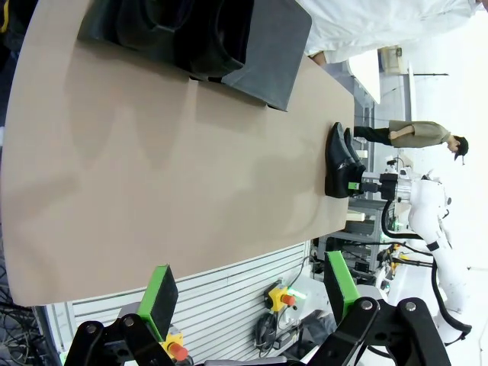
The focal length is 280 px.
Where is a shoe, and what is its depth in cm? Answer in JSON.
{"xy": [341, 165], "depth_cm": 91.3}
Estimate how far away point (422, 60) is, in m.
3.493
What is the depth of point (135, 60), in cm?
39.4
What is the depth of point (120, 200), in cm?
40.7
